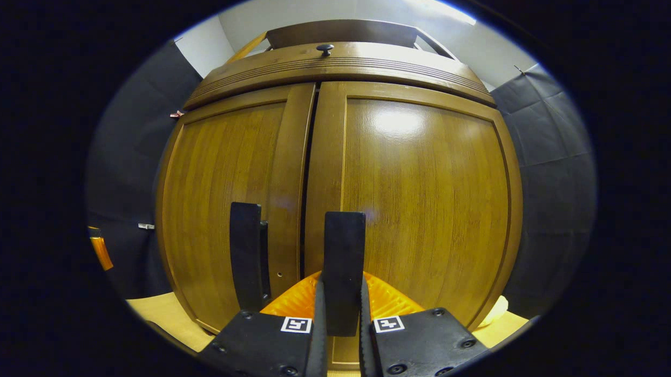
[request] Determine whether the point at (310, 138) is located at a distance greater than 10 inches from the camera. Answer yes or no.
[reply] No.
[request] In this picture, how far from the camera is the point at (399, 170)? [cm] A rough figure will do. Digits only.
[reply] 16
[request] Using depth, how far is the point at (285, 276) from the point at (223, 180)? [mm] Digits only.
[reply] 141
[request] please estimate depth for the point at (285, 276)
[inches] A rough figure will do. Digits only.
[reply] 6
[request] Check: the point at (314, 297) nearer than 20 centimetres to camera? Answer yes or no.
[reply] Yes.
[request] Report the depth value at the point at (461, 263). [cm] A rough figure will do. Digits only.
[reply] 13
